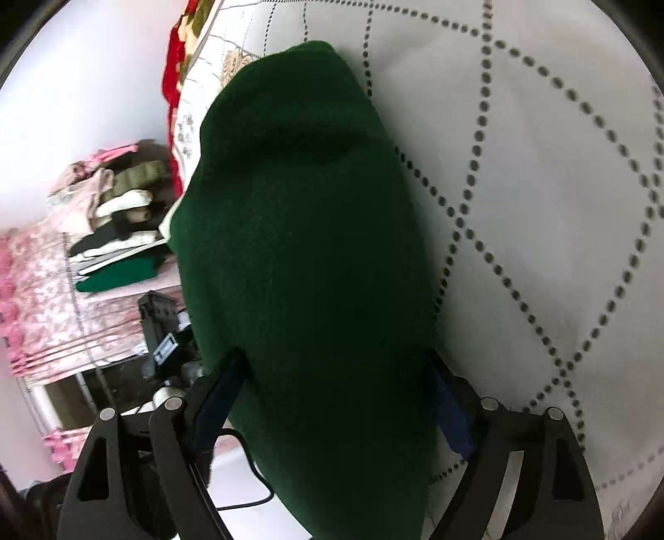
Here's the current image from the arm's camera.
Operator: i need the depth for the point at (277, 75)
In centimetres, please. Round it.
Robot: 8 cm
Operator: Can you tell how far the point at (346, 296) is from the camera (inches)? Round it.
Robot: 4 in
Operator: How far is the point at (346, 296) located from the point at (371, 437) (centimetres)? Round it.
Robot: 7 cm
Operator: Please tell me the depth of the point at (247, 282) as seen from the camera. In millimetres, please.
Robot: 103 mm
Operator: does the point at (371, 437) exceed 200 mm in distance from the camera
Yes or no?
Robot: no
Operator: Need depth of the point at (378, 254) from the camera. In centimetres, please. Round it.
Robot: 10 cm
